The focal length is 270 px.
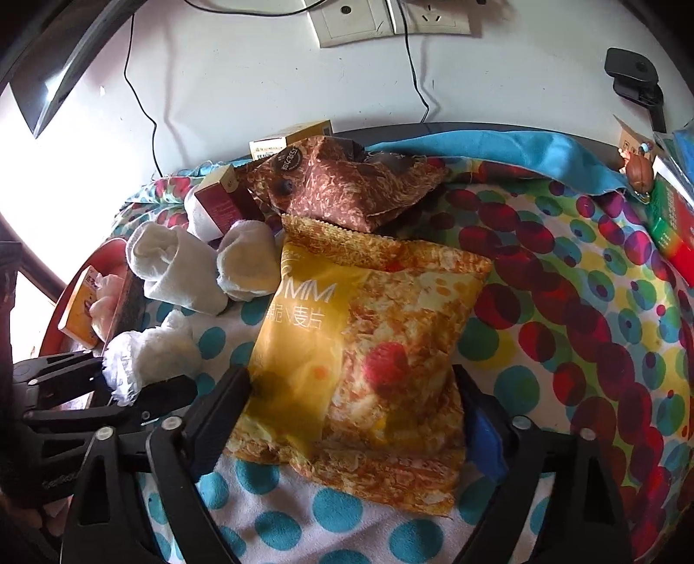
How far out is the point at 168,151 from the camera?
32.9 cm

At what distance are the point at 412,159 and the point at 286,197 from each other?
102 millimetres

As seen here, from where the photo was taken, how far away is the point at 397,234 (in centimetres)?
17.2

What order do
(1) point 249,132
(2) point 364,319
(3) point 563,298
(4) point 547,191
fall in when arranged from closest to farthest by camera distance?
(2) point 364,319, (3) point 563,298, (4) point 547,191, (1) point 249,132

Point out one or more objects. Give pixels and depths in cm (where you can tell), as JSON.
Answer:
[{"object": "yellow snack packet", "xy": [360, 360], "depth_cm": 8.6}, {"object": "brown packet", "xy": [347, 187], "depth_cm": 13.1}, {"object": "green box", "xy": [670, 226]}]

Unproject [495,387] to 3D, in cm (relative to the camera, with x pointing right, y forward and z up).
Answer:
(7.0, 10.6, -4.3)

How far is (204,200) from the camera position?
17.0 cm

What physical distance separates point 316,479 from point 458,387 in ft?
0.229

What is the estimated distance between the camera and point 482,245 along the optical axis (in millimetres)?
151

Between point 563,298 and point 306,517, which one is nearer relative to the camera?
point 306,517

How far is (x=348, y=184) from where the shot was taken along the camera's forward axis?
0.434 feet

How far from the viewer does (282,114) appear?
0.931 feet

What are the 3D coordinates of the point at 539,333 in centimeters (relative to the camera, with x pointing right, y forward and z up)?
(10.1, 11.2, -2.0)

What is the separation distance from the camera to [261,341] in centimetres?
10.9

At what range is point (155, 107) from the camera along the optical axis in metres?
0.255

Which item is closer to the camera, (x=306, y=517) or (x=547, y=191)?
(x=306, y=517)

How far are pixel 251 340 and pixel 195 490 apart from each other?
117mm

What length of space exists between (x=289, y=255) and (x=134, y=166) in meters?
0.495
